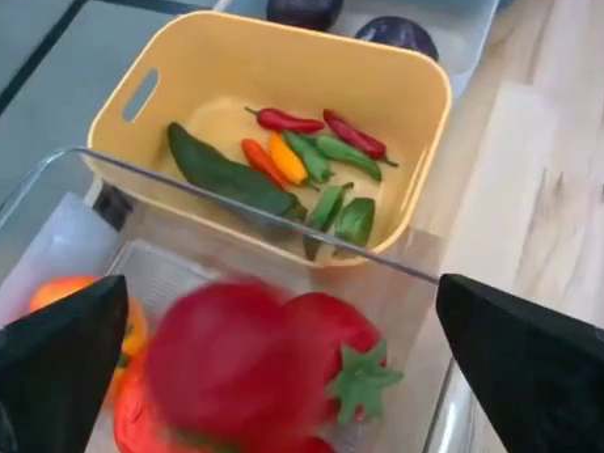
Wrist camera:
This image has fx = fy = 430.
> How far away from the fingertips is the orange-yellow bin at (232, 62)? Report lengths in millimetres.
262 mm
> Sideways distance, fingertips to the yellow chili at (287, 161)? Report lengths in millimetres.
22 mm to the right
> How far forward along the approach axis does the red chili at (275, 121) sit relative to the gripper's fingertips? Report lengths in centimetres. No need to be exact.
25 cm
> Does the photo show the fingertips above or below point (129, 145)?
below
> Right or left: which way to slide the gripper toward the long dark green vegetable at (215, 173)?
left
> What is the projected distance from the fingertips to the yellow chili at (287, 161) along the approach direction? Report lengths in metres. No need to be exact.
0.22 m
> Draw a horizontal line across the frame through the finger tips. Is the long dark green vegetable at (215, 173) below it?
no
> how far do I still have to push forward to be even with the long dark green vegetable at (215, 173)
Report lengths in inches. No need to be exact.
8 in
